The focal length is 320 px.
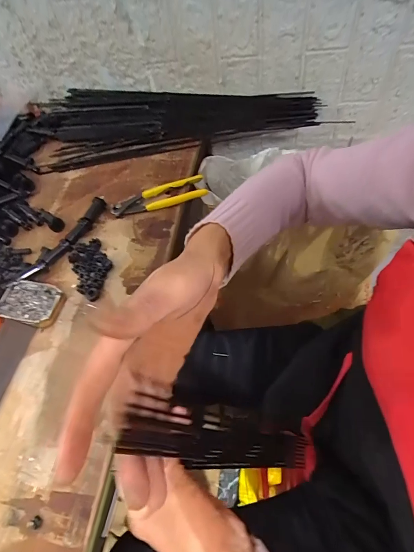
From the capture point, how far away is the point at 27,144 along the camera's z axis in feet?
2.097

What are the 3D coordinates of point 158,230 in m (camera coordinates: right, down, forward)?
(-0.079, -0.074, 0.515)

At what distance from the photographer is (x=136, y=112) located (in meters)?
0.624

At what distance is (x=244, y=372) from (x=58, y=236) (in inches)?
14.74

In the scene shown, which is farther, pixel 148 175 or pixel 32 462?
pixel 148 175

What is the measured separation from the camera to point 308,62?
560mm

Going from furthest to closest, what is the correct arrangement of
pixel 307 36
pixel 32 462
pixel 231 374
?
pixel 307 36 → pixel 231 374 → pixel 32 462

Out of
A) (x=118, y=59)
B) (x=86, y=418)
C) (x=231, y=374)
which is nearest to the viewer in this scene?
(x=86, y=418)

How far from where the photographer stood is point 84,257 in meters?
0.488

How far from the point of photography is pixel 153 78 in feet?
2.053

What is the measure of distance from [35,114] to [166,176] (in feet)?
1.255

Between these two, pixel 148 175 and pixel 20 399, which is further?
pixel 148 175

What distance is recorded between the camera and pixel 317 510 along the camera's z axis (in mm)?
396

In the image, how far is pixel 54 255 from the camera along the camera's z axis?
49.8cm

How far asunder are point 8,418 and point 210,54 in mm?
631

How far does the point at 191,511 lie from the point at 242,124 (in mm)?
592

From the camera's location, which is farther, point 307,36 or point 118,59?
point 118,59

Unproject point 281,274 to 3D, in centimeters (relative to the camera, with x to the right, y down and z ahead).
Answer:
(15.9, -0.2, 68.0)

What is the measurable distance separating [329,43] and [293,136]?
6.94 inches

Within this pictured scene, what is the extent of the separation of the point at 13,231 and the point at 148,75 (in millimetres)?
392

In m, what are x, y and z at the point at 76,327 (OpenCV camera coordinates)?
(-0.181, 0.071, 0.442)

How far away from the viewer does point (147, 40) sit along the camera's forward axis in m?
0.560

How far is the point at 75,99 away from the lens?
668mm
